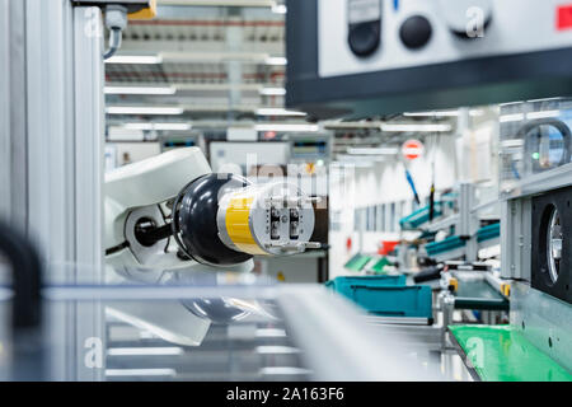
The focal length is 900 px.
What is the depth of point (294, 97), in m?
1.86
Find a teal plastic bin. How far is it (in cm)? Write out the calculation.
Location: (387, 295)
Edges: (327, 282), (431, 305)
Apparent span = sqrt((431 - 327)^2 + (305 - 282)^2) = 107 px
Physical span: about 50.0 cm
Distance = focal length * physical span / apparent span = 900 * 50.0 / 107 = 420.6 cm
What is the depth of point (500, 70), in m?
1.77
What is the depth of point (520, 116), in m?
3.79
